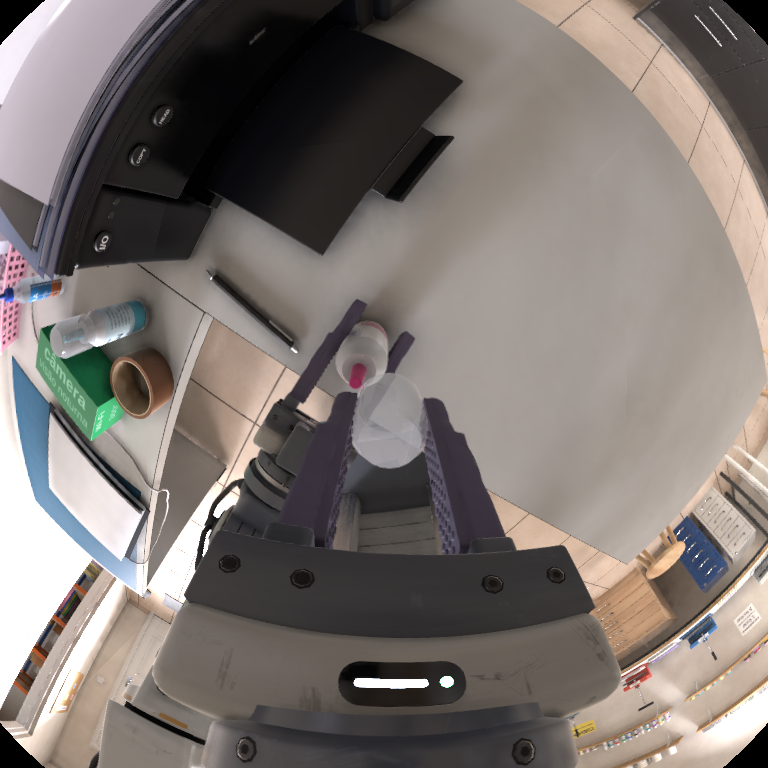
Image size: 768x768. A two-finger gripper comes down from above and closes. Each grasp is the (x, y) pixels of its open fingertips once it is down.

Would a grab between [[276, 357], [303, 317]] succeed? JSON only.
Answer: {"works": false, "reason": "slips"}

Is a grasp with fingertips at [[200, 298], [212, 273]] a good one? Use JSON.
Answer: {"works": false, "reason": "finger_hits_object"}

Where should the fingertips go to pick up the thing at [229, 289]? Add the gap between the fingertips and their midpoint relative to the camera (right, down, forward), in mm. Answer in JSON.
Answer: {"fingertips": [[247, 336], [271, 294]], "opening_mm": 53, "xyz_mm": [-128, -70, 293]}

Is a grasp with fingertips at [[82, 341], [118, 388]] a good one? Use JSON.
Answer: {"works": false, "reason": "finger_hits_object"}

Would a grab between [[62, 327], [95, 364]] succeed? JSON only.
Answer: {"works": true}

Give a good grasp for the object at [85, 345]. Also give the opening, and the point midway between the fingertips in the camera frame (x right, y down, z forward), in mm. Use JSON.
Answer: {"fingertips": [[74, 304], [86, 361]], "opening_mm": 58, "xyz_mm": [-298, -50, 195]}

